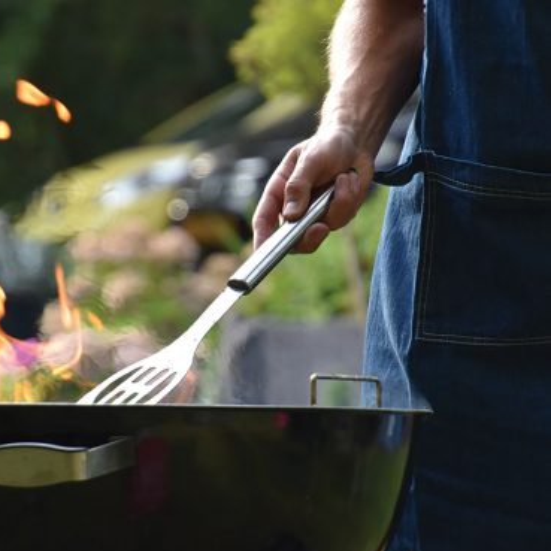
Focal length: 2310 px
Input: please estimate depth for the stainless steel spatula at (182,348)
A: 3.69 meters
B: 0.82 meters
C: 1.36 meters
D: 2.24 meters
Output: D
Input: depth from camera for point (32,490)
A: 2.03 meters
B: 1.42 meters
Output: A
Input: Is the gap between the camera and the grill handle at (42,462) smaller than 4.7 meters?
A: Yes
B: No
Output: A
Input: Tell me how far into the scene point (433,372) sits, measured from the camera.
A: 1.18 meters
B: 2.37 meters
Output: B
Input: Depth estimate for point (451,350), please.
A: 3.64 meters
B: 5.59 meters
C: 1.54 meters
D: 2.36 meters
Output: D
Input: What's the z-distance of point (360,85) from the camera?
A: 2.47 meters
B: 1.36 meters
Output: A
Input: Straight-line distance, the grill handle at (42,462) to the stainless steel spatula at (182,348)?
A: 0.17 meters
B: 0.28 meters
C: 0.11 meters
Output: B
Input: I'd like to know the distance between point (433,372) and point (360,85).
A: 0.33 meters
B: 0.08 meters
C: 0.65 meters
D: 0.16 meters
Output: A
